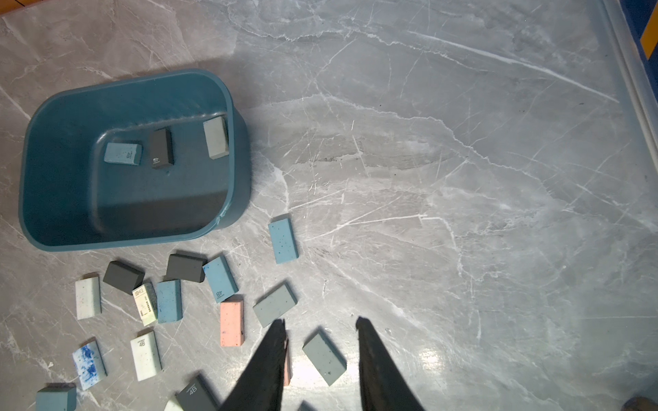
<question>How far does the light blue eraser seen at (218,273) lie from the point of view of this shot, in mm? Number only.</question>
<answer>268</answer>
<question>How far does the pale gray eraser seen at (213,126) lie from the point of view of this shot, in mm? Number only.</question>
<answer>287</answer>
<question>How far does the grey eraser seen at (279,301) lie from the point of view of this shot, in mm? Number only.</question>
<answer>257</answer>
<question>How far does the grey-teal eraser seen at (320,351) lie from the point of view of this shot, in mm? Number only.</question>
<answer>246</answer>
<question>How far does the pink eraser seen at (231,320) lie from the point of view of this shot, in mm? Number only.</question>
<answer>261</answer>
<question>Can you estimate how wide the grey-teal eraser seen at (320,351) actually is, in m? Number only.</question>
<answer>0.029</answer>
